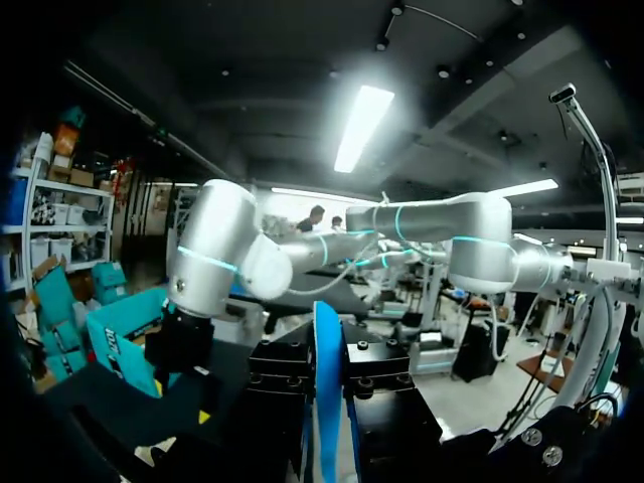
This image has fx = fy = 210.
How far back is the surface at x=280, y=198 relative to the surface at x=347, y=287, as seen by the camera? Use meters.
4.31 m

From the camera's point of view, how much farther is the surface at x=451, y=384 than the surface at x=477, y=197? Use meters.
1.17 m

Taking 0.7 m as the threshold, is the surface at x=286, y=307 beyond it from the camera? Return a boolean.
true

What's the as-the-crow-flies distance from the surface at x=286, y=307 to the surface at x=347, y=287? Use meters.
0.92 m

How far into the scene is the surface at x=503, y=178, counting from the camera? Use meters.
3.37 m

